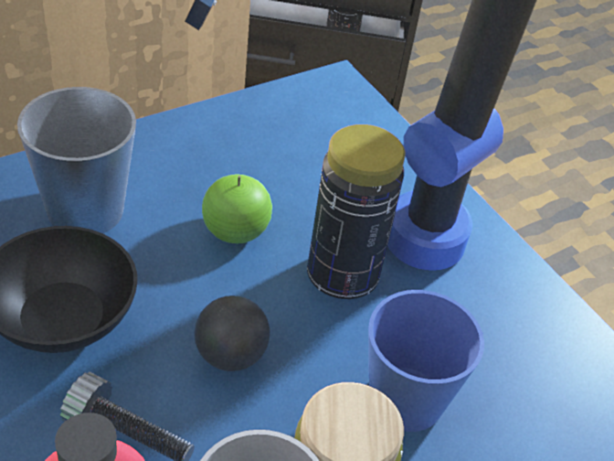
* **measured depth of the cup located at (79, 136):** 80.6 centimetres
* **point (395, 121) camera range:** 95.2 centimetres
* **the ball located at (232, 333) range from camera:** 68.0 centimetres
* **3D distance between the cup located at (79, 136) and the jar located at (355, 210):** 26.2 centimetres
* **depth at the jar located at (355, 210):** 70.0 centimetres
